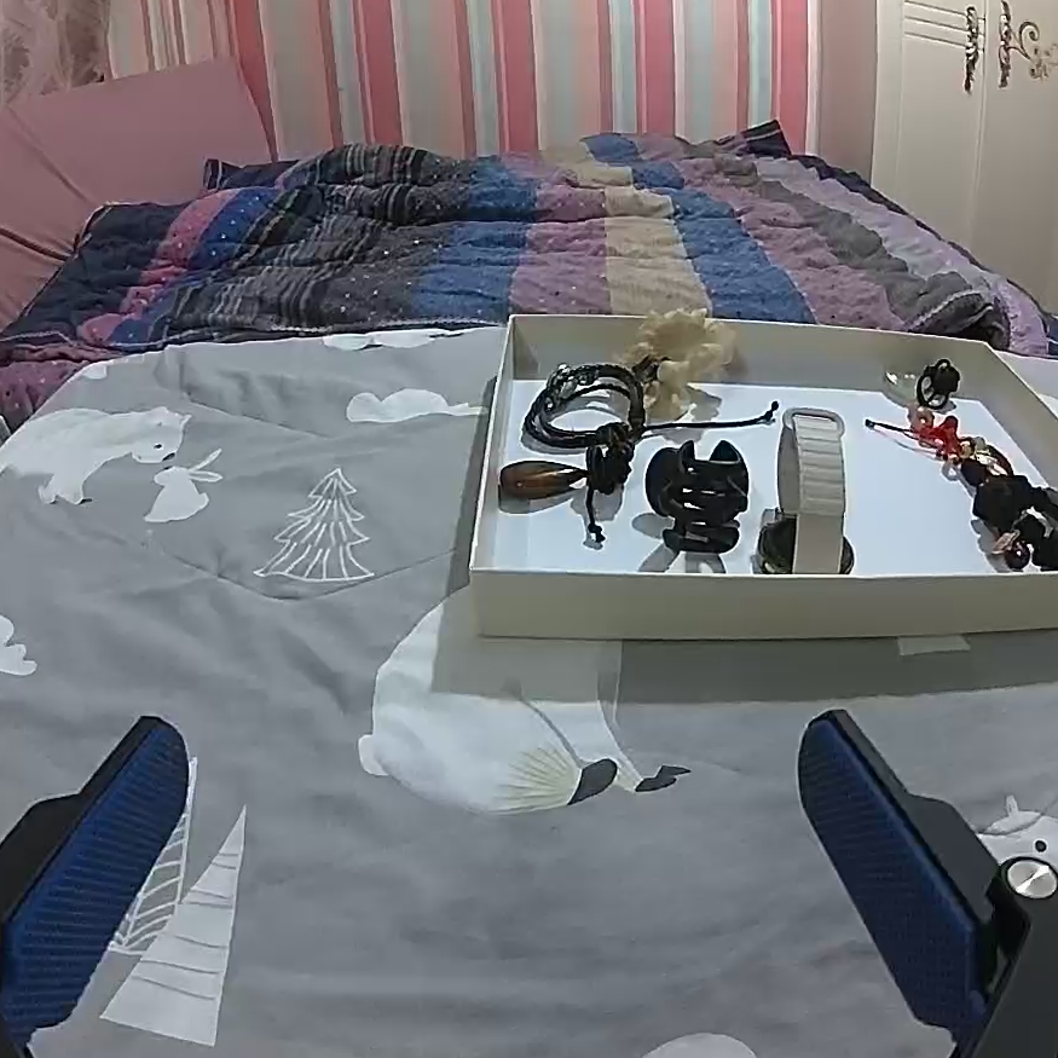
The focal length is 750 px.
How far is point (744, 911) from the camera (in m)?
0.18
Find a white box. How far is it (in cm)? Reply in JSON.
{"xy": [585, 587], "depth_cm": 26.0}
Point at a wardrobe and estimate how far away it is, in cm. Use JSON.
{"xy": [955, 79], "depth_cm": 172.8}
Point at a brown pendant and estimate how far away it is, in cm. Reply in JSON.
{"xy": [532, 478], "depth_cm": 34.7}
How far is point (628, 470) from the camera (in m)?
0.35
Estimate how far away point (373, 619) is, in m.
0.29
